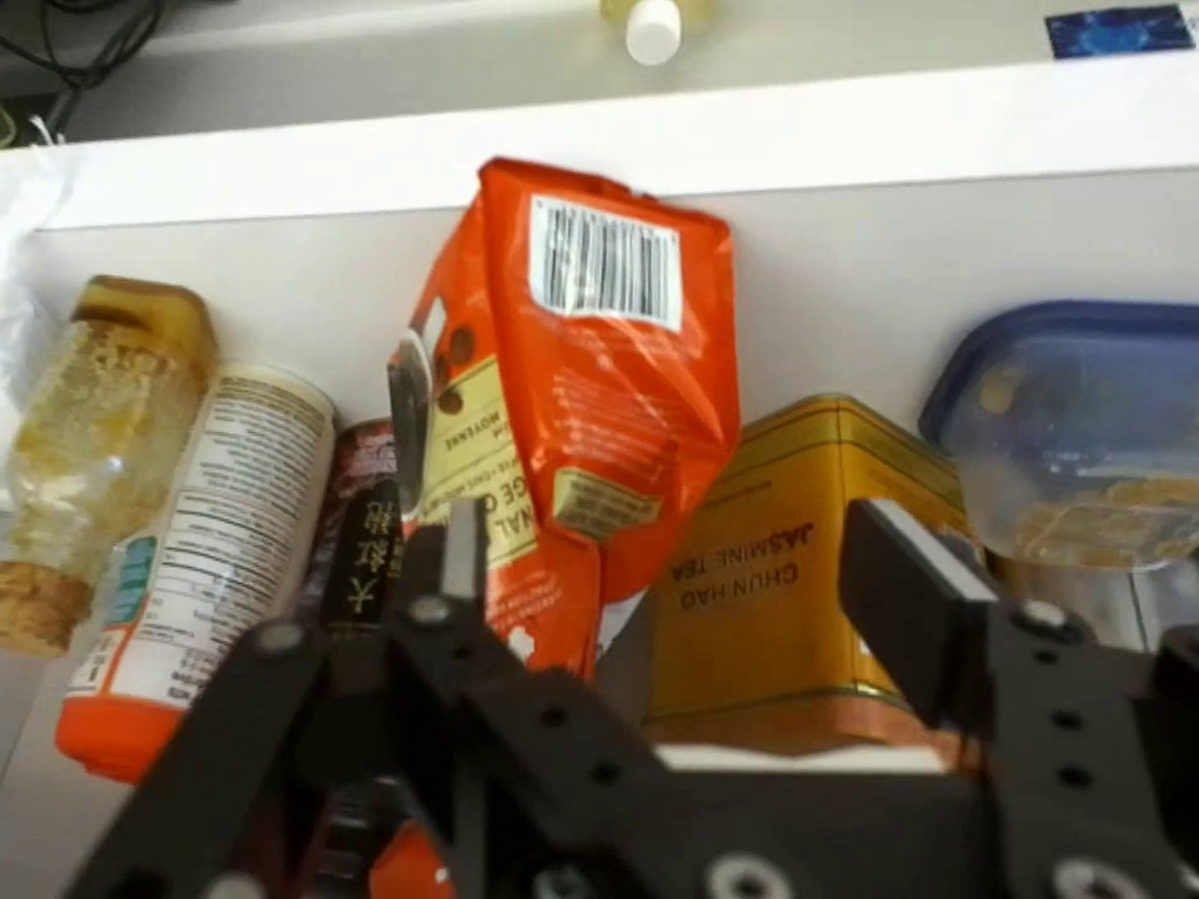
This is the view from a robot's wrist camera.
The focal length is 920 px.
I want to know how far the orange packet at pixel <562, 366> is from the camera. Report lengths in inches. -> The orange packet at pixel <562, 366> sits 8.2 inches from the camera.
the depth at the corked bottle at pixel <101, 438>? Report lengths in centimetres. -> In camera coordinates, the corked bottle at pixel <101, 438> has a depth of 27.6 centimetres.
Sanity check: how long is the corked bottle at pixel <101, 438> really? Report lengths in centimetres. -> The maximum extent of the corked bottle at pixel <101, 438> is roughly 12.1 centimetres.
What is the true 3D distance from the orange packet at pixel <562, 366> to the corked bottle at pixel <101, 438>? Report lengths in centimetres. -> Measured point to point, the orange packet at pixel <562, 366> and the corked bottle at pixel <101, 438> are 15.1 centimetres apart.
